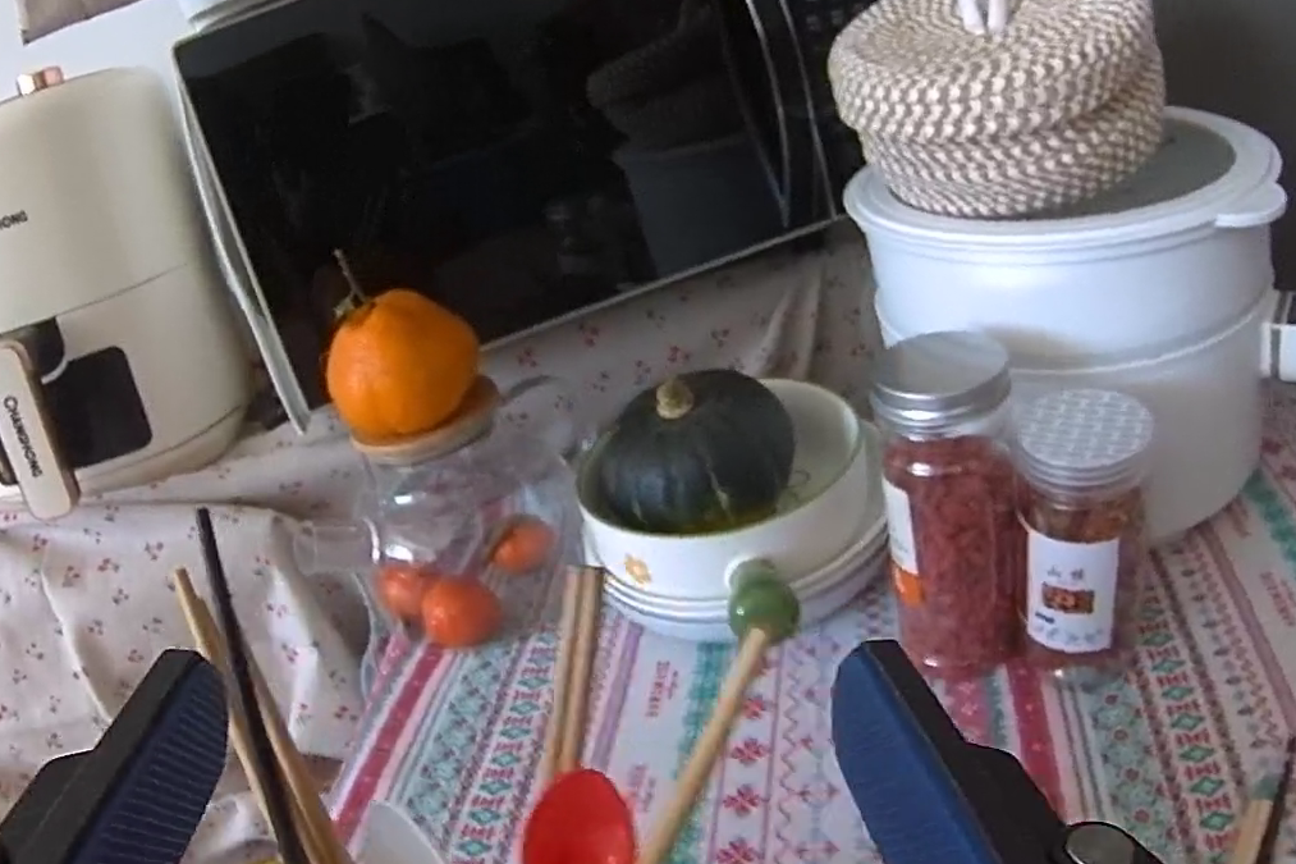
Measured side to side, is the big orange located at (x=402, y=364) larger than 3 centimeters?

Yes.

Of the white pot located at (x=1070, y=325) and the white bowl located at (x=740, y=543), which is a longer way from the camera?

The white bowl.

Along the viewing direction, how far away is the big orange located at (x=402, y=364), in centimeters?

46.7 centimeters.

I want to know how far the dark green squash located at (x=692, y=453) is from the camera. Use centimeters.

44.9 centimeters.

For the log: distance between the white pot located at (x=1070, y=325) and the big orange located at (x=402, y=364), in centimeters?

31.5 centimeters.

